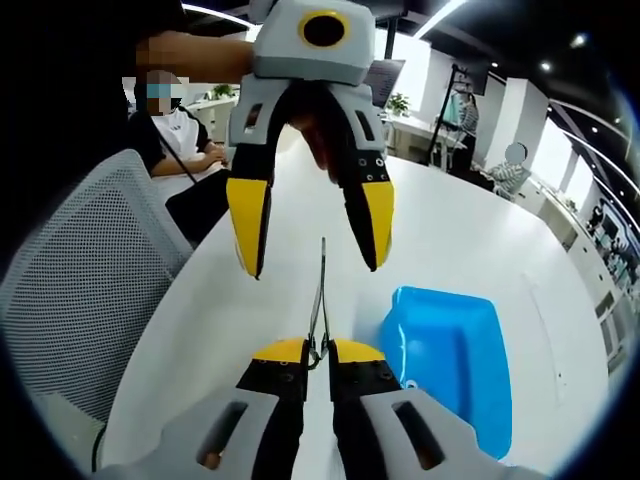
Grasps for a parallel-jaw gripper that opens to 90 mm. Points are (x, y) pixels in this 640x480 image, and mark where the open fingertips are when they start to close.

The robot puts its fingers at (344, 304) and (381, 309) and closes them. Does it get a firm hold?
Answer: No

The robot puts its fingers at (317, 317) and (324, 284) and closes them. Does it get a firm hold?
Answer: No

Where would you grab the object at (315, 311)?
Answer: [[300, 296], [339, 303]]

